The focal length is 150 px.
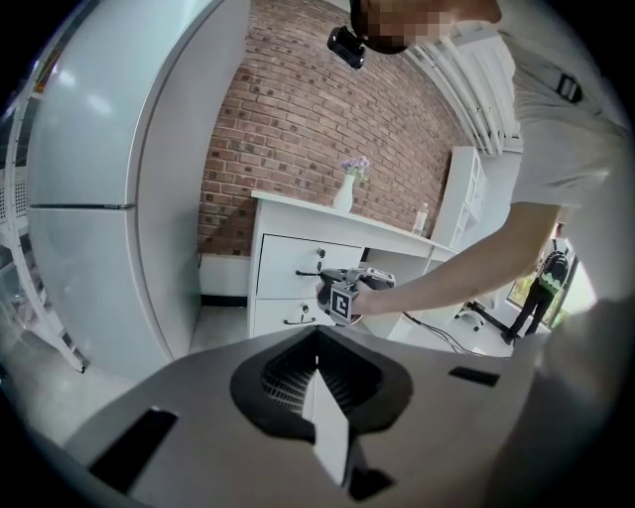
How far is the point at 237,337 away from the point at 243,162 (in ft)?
3.084

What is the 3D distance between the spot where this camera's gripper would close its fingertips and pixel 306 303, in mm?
368

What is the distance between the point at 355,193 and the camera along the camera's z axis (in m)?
1.000

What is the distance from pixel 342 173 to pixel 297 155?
0.317 metres

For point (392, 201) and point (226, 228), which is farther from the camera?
point (392, 201)

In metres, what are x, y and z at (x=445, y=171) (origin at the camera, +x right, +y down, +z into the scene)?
(1.513, -0.962, 1.306)

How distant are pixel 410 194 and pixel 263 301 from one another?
146.2 cm

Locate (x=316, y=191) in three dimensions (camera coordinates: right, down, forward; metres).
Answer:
(-0.005, -0.379, 0.892)

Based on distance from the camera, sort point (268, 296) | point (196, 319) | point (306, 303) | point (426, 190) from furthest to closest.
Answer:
point (426, 190), point (196, 319), point (306, 303), point (268, 296)

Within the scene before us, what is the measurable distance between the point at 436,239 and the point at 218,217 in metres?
1.992

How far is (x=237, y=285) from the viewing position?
869mm

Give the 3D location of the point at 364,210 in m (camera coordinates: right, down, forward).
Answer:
(0.361, -0.320, 1.083)

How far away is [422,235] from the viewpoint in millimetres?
1512

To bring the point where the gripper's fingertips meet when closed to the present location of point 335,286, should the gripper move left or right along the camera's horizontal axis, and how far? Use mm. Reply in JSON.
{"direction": "right", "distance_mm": 30}

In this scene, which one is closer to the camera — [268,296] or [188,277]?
[268,296]

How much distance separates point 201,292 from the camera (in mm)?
789

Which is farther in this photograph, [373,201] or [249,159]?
[373,201]

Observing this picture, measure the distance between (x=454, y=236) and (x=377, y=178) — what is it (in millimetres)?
1146

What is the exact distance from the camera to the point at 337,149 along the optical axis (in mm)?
832

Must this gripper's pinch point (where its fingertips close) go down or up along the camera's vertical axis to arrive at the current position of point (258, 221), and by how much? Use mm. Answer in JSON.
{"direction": "up", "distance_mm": 127}

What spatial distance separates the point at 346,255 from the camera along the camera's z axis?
45.1 centimetres

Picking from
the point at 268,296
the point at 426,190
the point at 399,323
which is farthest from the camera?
the point at 426,190

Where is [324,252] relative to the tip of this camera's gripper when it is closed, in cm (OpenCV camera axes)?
(1.3, -5.5, 27.0)

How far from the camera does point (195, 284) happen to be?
0.694m

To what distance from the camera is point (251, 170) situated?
2.328 ft

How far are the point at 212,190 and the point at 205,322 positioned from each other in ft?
2.428

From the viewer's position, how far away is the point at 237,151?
0.643m
